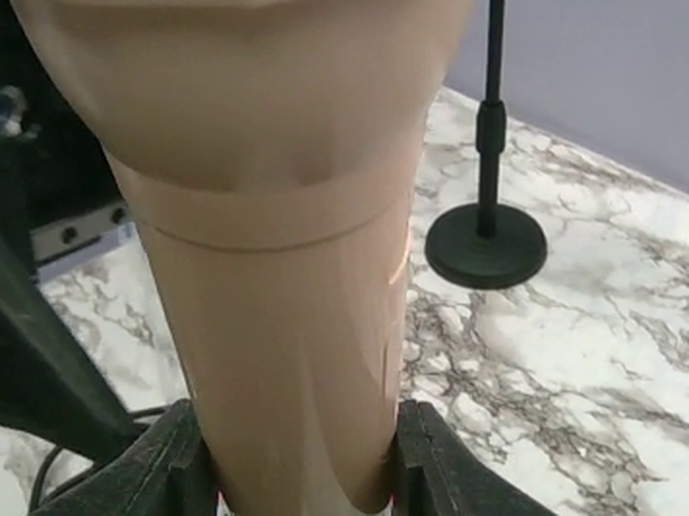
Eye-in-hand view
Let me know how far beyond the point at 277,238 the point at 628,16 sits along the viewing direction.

25.2 inches

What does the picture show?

A black gripper holds a smooth beige tapered object above a marble-patterned surface, with a black stand with a round base behind it.

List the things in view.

Beige tapered object, black gripper, round-based stand, marble-patterned surface, black cable.

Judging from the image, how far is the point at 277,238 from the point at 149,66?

0.9 inches

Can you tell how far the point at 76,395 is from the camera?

6.4 inches

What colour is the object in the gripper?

It is beige.

